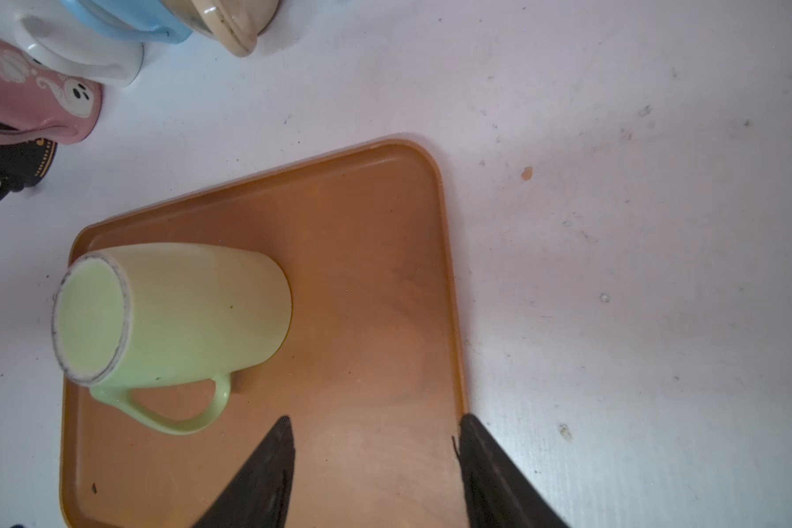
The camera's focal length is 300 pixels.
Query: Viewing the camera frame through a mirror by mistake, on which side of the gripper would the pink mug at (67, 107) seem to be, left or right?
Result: right
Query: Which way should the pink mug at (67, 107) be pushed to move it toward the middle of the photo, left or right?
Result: right
